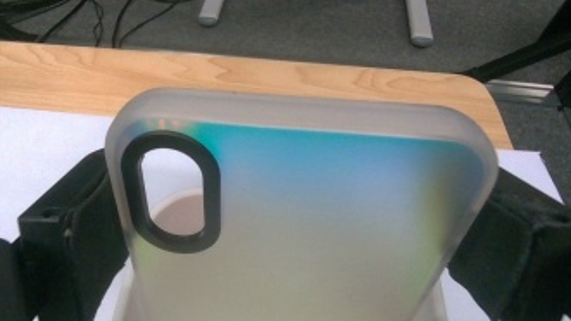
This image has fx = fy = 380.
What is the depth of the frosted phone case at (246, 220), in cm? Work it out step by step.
Actual size ≈ 6.6 cm
Edges: (121, 220), (473, 220)
Apparent size = 473 - 121 = 352 px
Depth = focal length × actual size / apparent size = 380 × 6.6 / 352 = 7.1 cm
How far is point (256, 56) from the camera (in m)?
1.29
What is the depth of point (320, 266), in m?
0.08
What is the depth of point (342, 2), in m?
1.46
